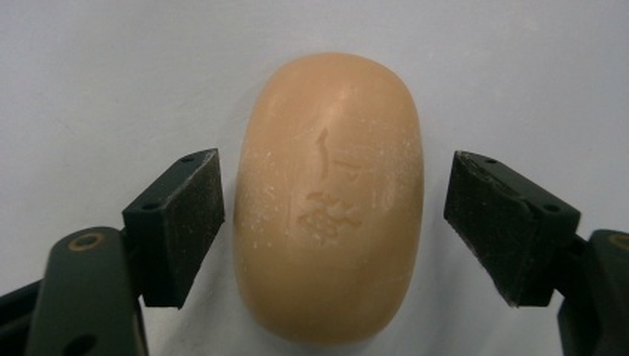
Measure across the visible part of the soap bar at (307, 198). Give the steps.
Real size ≈ 5.2 cm
Endpoints: (236, 198), (422, 198)
Apparent size = 422 − 236 = 186 px
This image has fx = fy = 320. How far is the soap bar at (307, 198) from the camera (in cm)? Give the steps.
Depth = focal length × real size ÷ apparent size = 320 × 5.2 ÷ 186 = 8.9 cm
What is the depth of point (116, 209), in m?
0.115
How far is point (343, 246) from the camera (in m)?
0.080
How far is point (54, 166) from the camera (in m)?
0.116
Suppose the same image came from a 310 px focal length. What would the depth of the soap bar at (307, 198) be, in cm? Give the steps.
Depth = focal length × real size ÷ apparent size = 310 × 5.2 ÷ 186 = 8.7 cm
